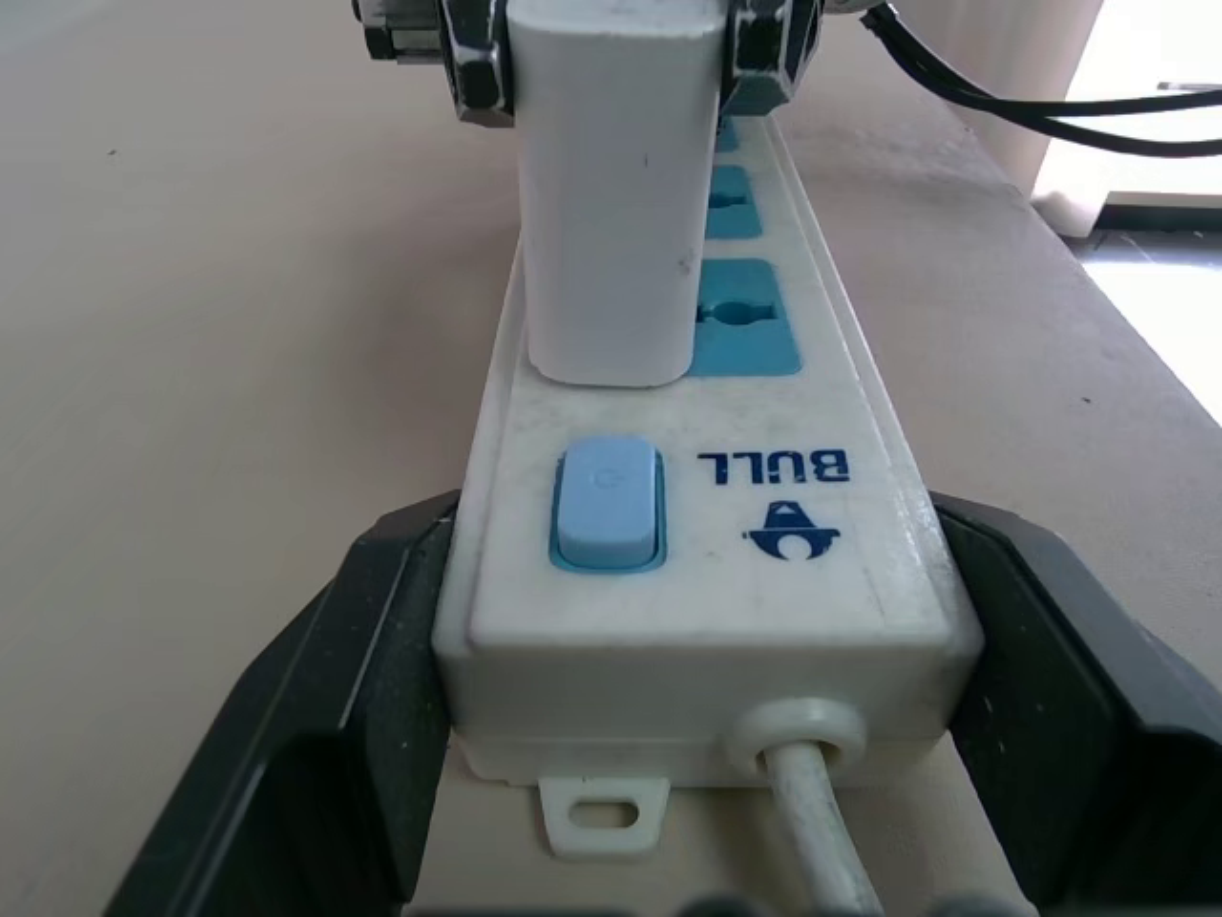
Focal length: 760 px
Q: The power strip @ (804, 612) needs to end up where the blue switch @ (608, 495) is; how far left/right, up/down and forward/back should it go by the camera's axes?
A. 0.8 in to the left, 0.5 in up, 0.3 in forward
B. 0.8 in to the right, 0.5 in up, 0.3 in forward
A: A
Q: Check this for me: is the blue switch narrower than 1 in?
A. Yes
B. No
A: A
